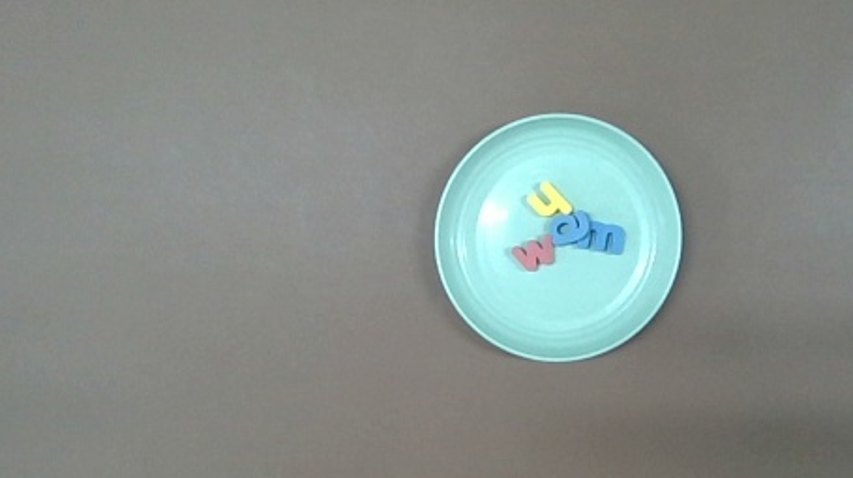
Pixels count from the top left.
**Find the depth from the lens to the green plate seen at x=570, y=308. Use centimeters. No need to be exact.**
61 centimeters

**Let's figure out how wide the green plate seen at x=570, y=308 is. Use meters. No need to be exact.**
0.20 meters

